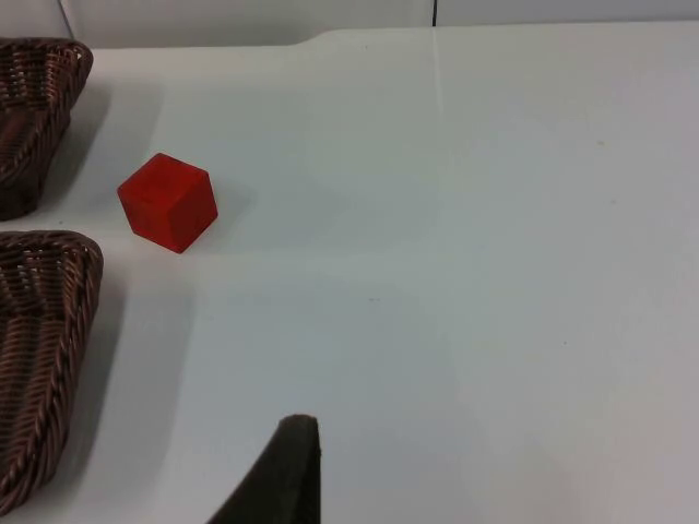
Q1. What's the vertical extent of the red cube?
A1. 0.047m

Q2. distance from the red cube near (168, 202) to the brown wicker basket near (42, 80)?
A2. 0.227m

